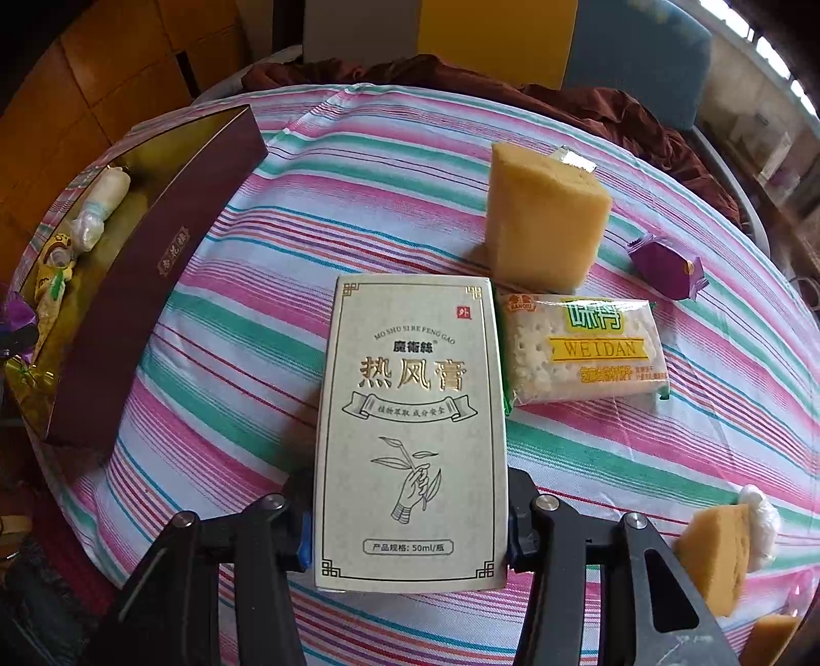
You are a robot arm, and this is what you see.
[request] right or left: to end up in the horizontal centre of the frame, which way does the purple sweet seen at (670,269) move?
[reply] left
[request] Is the box seen at (411,444) too wide for the robot's fingers, which open to 40mm? Reply YES or NO.
[reply] YES
[request] Which 3D move takes the box seen at (411,444) to the purple sweet seen at (670,269), stated as camera left/right, up/down and forward/back distances?
[reply] right by 164mm, then up by 79mm, then forward by 58mm
